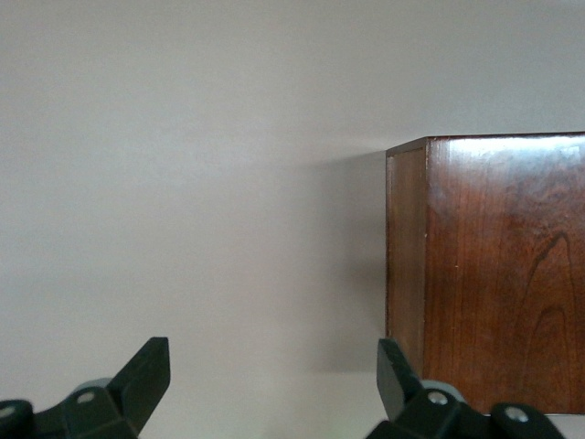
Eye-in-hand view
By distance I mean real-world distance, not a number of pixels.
Say how far the spot at (x=539, y=183) is from the spot at (x=57, y=418). Roughly is fine. Don't use digits.
four hundred seventy-two millimetres
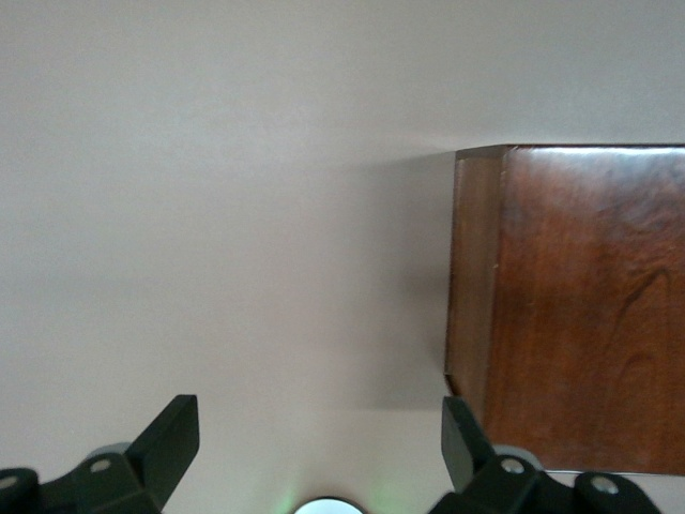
Say how far the spot at (x=641, y=235) is from the spot at (x=5, y=233). Roughly is fine. Don't use digits.
eight hundred forty-three millimetres
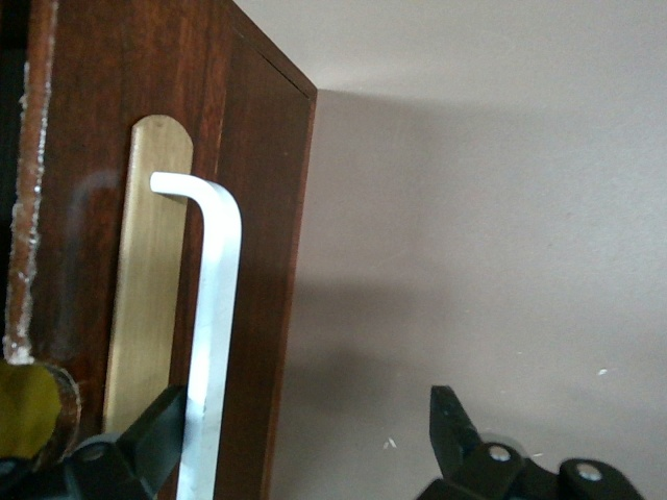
Say how far the spot at (x=300, y=280) is from the spot at (x=356, y=304). Roughly is fine. Don't use digits.
forty-five millimetres
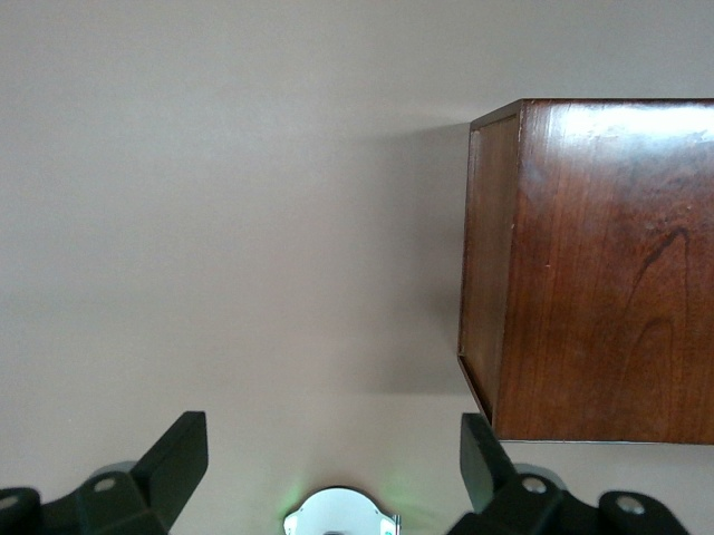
Say how far the spot at (x=540, y=68) is from the spot at (x=605, y=340). Roughly is fine. Don't use digits.
three hundred sixty-three millimetres
